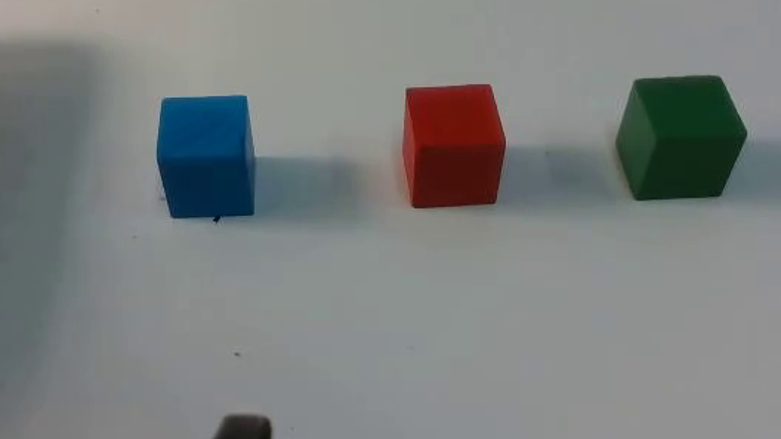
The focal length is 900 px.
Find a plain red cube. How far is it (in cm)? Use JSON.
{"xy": [454, 145], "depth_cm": 49.1}
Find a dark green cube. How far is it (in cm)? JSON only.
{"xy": [678, 135], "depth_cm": 48.8}
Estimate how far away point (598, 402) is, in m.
0.437
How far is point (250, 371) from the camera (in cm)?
45.9
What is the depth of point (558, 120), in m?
0.568
